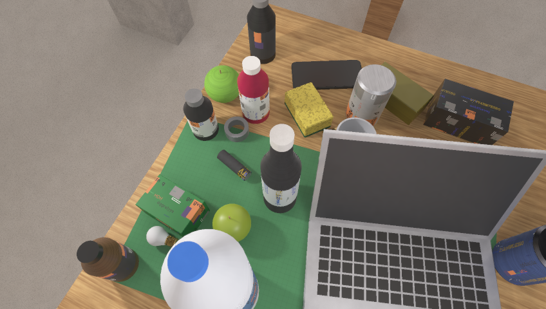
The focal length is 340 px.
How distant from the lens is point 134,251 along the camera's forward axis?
0.57 meters

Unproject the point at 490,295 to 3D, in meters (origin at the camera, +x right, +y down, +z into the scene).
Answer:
(0.340, 0.219, 0.534)

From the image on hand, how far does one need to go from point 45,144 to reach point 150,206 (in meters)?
1.39

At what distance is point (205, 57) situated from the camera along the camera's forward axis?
1.85 meters

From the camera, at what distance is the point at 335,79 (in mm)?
726

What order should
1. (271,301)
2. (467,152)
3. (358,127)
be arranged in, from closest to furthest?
(467,152) < (271,301) < (358,127)

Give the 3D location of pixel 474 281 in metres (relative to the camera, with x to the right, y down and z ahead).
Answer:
(0.320, 0.202, 0.543)

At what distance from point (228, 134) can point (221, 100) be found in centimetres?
7.3

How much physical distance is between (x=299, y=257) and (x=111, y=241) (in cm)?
29.5

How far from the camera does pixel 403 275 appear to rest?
0.55 meters

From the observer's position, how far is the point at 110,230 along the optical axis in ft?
1.96

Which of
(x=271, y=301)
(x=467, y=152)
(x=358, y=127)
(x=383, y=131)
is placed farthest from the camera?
(x=383, y=131)

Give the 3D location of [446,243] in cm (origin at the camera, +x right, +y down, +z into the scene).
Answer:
(28.9, 14.8, 57.0)

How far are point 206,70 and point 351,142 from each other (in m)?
1.47

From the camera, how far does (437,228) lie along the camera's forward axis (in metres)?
0.57

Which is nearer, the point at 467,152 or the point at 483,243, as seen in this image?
the point at 467,152

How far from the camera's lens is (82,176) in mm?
1550

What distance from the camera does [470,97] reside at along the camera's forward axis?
0.64 m

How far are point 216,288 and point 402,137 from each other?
0.32m

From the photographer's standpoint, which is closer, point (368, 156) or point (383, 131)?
point (368, 156)

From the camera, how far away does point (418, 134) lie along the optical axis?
2.218 feet

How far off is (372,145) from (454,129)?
0.28 m
